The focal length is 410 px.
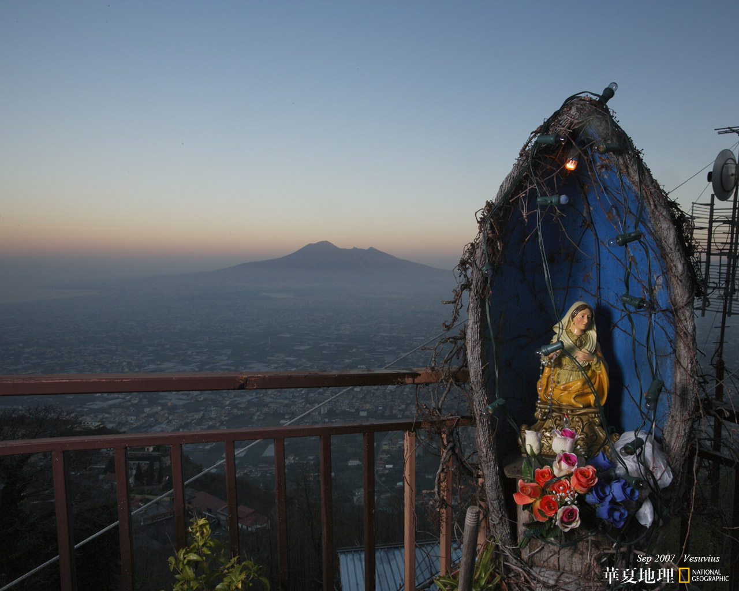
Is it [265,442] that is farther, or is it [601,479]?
[265,442]

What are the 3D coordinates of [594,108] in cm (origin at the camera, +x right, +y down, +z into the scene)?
(79, -66, 145)

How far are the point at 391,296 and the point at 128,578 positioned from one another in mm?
12779

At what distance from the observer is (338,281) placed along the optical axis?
729 inches

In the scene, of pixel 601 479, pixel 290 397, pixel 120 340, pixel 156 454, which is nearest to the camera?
pixel 601 479

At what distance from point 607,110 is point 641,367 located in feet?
3.30

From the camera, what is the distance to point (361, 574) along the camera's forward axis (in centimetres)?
357

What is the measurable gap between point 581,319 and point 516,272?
1.05 feet

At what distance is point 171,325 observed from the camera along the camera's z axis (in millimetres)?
13398

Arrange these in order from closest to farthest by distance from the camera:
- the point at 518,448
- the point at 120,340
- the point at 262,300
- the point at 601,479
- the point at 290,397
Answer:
the point at 601,479
the point at 518,448
the point at 290,397
the point at 120,340
the point at 262,300

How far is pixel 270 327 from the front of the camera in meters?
12.7

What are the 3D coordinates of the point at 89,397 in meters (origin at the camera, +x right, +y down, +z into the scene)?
(-4.42, 1.62, 6.52)

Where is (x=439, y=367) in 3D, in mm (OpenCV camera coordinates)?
(272, 281, 1601)

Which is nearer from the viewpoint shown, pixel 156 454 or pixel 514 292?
pixel 514 292

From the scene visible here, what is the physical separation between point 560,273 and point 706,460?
36.0 inches

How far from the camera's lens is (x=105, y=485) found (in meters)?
5.89

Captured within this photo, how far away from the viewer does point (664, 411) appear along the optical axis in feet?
4.96

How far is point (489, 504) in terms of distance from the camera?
5.05 feet

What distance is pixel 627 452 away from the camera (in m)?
1.44

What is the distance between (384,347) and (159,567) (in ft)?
15.1

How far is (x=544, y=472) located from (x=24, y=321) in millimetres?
13216

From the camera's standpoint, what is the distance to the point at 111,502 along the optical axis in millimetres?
6020

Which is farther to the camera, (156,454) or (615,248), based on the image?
(156,454)
